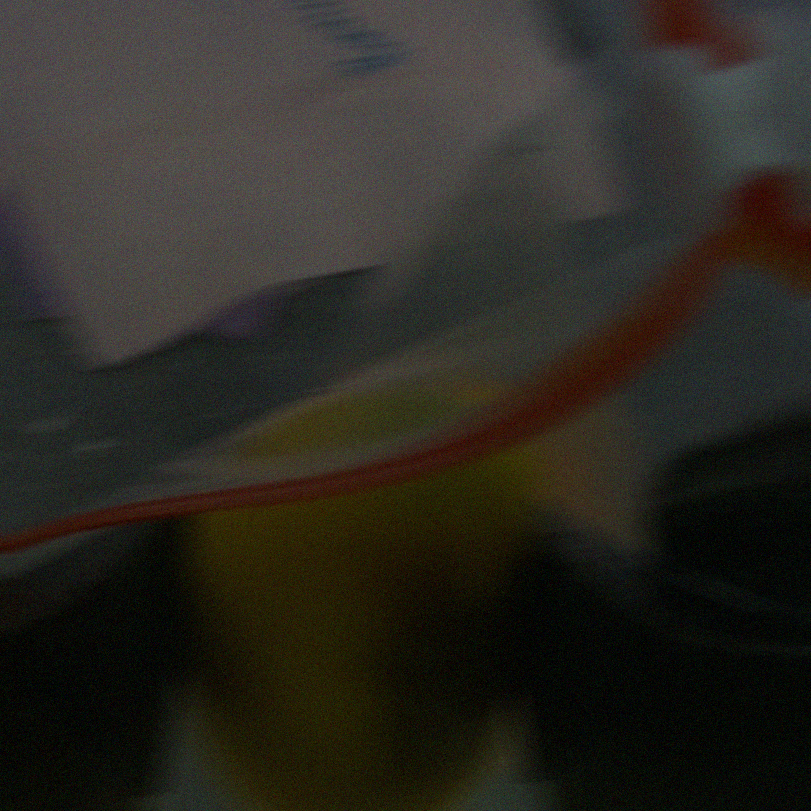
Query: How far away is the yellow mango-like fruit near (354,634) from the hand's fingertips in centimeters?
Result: 4.9
